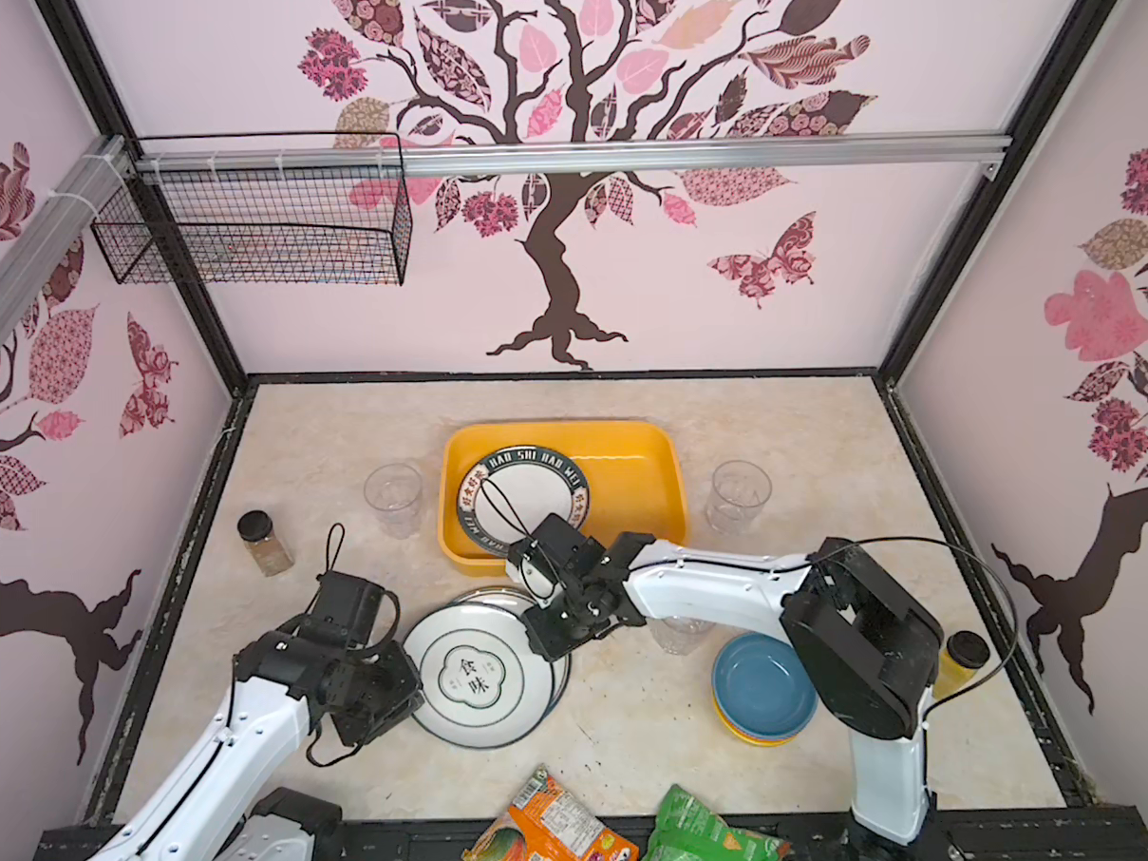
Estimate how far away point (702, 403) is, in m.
1.196
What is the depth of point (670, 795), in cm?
79.8
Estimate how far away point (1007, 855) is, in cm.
77.2
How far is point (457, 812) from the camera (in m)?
0.801
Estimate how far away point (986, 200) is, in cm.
97.9
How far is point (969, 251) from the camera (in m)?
1.045
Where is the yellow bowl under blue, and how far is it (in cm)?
(759, 742), 79.7 cm
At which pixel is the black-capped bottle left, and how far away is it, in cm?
(269, 554), 94.5 cm
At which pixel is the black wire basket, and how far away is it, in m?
(315, 226), 0.809 m
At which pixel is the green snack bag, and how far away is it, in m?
(695, 860), 0.714 m
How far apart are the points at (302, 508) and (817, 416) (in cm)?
86.7
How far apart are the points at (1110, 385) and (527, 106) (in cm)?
79.0
